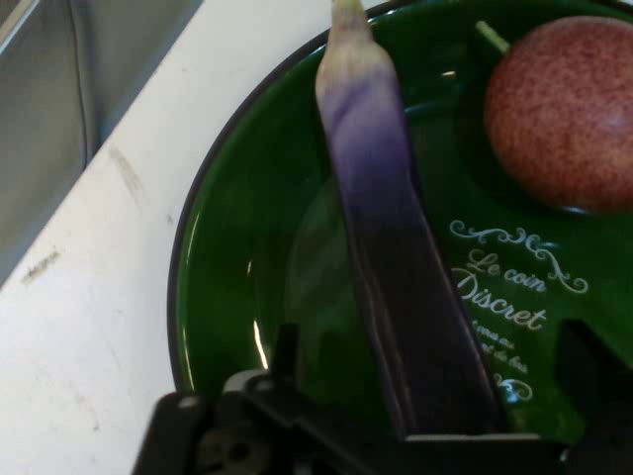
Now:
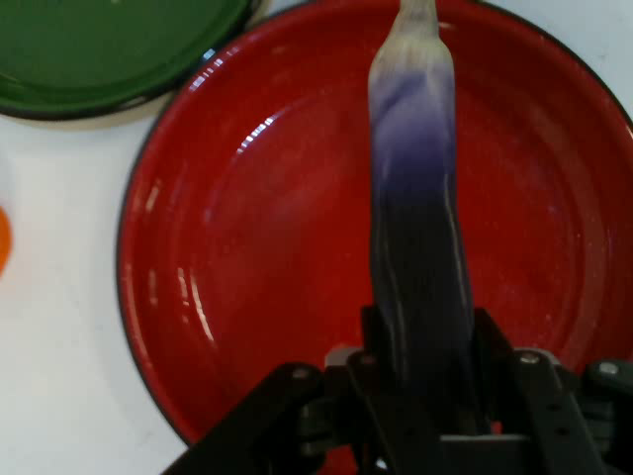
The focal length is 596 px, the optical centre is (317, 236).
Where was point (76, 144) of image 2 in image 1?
out of view
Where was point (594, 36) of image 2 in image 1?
out of view
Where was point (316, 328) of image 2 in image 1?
out of view
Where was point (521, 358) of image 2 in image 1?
on the gripper
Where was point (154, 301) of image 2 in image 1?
out of view
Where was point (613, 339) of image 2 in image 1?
out of view
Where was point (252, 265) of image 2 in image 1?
out of view
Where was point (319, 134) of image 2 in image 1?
out of view
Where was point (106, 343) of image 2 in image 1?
out of view
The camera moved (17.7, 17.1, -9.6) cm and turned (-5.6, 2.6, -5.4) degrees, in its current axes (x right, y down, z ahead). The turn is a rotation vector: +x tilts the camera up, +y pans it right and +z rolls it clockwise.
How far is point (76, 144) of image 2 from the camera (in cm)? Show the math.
In image 1: out of view, so can't triangulate
Estimated depth ≈ 31.9 cm
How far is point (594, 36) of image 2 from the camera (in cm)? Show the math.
In image 1: out of view, so can't triangulate
Estimated depth ≈ 30.6 cm
